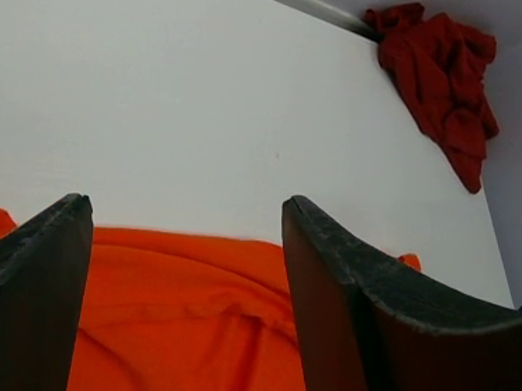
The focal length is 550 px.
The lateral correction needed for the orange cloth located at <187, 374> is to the left.
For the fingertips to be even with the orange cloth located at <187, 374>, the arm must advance 0.04 m.
